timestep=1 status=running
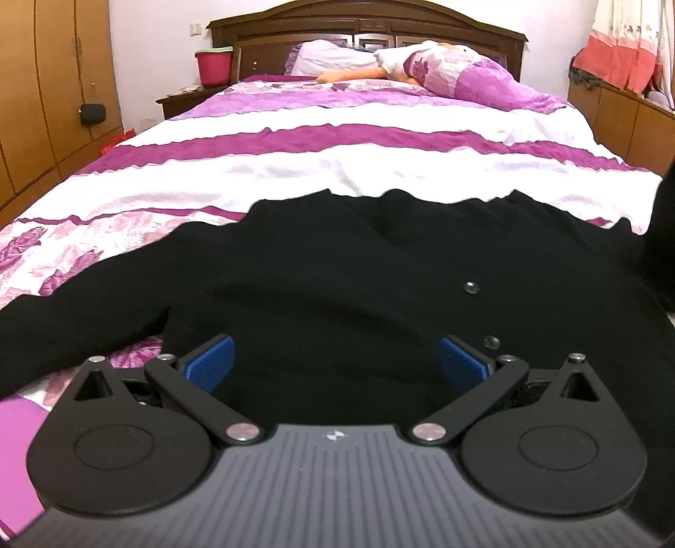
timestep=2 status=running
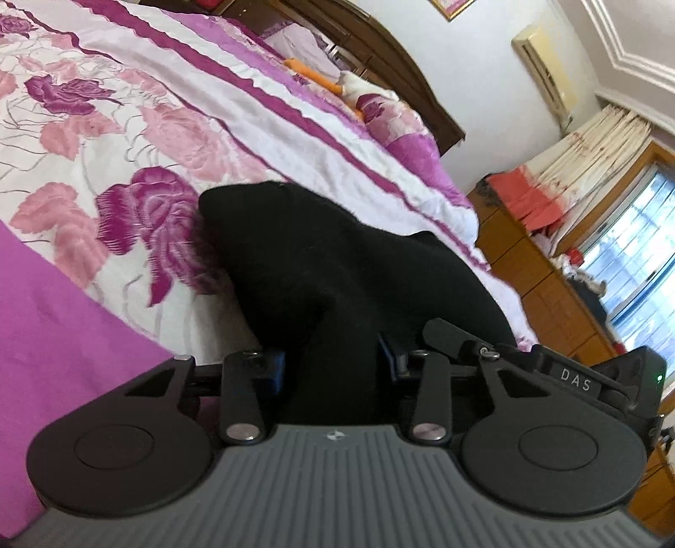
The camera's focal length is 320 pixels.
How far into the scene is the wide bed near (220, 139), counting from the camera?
11.3 inches.

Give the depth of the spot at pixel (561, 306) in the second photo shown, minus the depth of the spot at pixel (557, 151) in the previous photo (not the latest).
39.4 inches.

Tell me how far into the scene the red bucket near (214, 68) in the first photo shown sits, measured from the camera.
62.1 inches.

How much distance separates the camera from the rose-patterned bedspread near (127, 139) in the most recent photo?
7.0 inches.

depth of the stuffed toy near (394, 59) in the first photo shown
48.8 inches.

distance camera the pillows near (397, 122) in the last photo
45.9 inches.

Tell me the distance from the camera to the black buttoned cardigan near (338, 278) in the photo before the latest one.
9.2 inches.

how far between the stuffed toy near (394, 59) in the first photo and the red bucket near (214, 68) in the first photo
44.0 inches.

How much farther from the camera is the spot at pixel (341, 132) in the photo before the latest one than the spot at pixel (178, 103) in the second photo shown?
11.3 inches.

